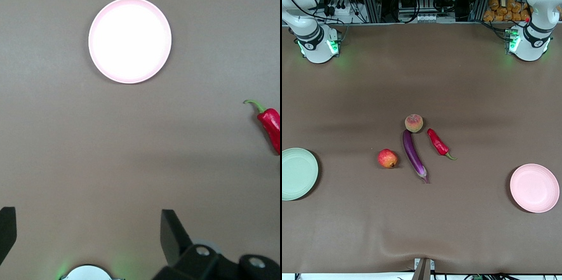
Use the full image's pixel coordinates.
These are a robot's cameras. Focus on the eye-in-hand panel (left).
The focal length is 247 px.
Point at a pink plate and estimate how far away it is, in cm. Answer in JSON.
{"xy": [129, 40], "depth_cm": 60.0}
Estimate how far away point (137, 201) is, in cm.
67.8
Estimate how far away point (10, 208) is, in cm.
14.8
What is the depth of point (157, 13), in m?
0.573
